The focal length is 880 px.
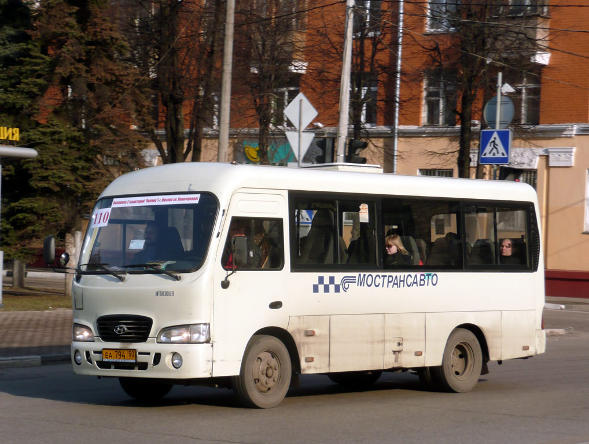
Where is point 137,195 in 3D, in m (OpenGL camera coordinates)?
(-1.72, 0.29, -9.66)

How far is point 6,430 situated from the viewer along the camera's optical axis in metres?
7.95

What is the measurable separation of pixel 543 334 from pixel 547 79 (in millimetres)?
20503

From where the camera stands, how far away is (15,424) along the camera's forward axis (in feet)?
27.1

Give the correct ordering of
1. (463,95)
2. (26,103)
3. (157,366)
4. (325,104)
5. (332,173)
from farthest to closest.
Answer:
(325,104) > (463,95) > (26,103) > (332,173) > (157,366)

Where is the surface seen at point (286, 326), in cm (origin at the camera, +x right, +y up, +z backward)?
(-8, -111, -938)

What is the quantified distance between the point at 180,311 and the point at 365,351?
245 centimetres

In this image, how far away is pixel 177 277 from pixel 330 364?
211cm

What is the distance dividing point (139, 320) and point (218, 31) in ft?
56.1

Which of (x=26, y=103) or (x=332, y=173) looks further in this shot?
(x=26, y=103)

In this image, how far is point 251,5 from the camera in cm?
2822

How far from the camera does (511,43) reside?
27.7 meters

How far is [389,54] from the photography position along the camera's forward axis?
3359 centimetres

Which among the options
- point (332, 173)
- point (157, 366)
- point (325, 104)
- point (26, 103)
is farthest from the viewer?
point (325, 104)

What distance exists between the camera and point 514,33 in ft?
90.0

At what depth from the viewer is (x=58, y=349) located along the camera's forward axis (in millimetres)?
14219

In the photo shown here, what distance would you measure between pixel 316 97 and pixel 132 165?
1130 centimetres

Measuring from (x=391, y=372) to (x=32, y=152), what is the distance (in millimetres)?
11426

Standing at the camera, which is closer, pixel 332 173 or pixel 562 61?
pixel 332 173

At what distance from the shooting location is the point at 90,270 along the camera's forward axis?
31.0 feet

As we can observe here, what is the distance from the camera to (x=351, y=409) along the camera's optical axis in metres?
9.54

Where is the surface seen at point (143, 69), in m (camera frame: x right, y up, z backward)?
(-4.30, 4.35, -25.23)

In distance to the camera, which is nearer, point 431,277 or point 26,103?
point 431,277
